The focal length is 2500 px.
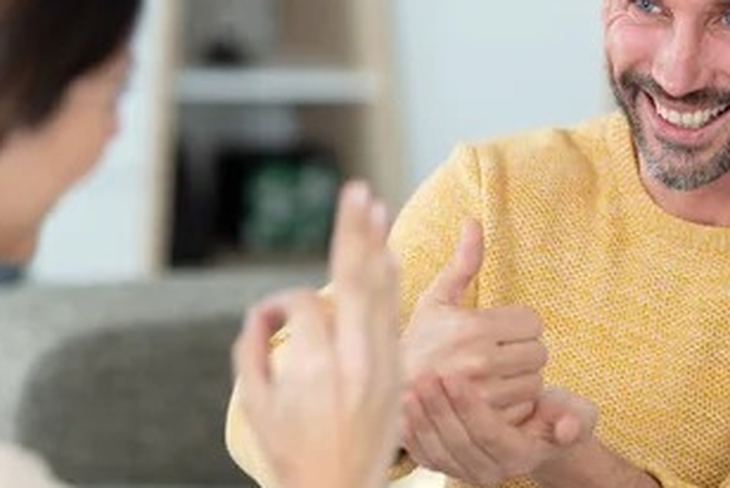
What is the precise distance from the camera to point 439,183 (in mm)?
1859

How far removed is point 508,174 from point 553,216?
0.05 m

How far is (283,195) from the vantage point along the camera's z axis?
467 cm

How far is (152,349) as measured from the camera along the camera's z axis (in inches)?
110

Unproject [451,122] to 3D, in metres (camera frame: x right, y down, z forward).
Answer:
(0.16, -0.23, 4.62)

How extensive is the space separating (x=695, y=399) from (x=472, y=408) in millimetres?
285

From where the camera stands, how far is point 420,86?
181 inches

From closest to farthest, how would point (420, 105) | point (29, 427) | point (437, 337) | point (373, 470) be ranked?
1. point (373, 470)
2. point (437, 337)
3. point (29, 427)
4. point (420, 105)

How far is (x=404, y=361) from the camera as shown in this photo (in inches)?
61.7

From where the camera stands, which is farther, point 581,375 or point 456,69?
point 456,69

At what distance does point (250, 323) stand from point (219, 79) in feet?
10.8

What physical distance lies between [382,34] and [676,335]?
279 cm

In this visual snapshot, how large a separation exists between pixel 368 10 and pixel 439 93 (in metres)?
0.21

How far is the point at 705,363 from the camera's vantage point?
5.80 feet

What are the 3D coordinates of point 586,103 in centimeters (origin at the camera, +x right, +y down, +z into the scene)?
(41, -26, 467)

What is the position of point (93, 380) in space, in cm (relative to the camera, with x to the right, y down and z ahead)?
(-30, 15, 277)

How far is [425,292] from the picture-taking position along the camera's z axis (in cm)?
169

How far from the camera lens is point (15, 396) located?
2754 millimetres

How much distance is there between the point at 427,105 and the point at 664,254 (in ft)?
9.22

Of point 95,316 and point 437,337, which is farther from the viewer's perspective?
point 95,316

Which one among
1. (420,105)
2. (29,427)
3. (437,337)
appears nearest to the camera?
(437,337)

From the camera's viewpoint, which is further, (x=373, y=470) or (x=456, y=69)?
(x=456, y=69)

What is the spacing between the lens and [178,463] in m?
2.87
